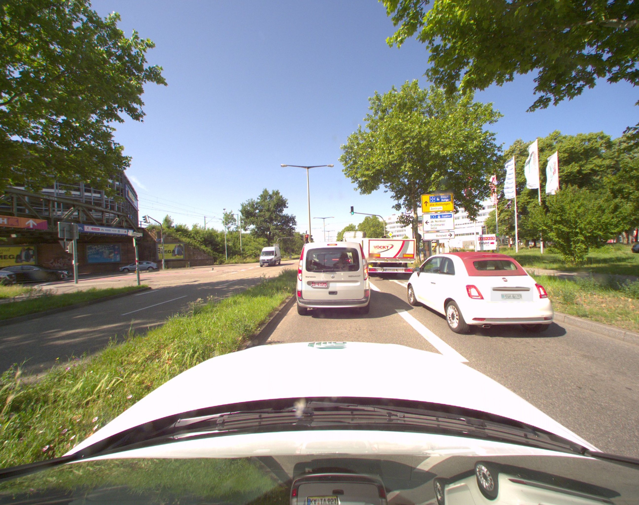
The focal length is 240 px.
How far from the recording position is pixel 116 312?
7.47 metres

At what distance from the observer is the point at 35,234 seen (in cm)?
2931

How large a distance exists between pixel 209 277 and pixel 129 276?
11975 mm

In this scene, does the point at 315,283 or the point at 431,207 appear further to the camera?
the point at 431,207

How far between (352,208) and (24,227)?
32.2 meters

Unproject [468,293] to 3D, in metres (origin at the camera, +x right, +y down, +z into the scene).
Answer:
(2.51, 0.72, 4.14)

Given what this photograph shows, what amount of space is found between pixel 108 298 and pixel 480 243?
1409 inches

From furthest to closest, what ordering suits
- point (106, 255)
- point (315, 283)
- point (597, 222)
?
point (106, 255) > point (597, 222) > point (315, 283)

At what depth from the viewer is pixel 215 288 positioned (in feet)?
39.2

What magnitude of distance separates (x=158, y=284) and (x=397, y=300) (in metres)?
16.4

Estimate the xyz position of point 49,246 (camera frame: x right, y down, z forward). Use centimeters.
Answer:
(-3678, -62, 3202)

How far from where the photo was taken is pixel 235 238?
62735 mm

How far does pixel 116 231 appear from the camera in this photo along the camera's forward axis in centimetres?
3324

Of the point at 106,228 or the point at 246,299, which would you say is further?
the point at 106,228

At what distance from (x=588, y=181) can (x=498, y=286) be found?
5269cm

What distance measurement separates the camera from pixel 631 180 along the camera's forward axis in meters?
16.8

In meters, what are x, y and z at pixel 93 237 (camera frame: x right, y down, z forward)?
(-33.87, -1.94, 35.16)

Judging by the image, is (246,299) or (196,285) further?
(196,285)

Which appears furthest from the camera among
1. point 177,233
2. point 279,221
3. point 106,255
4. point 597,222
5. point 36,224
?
point 279,221

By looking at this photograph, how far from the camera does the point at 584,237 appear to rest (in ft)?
47.6

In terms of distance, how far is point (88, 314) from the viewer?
7617mm

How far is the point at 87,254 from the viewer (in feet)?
111

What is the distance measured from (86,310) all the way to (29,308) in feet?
4.62
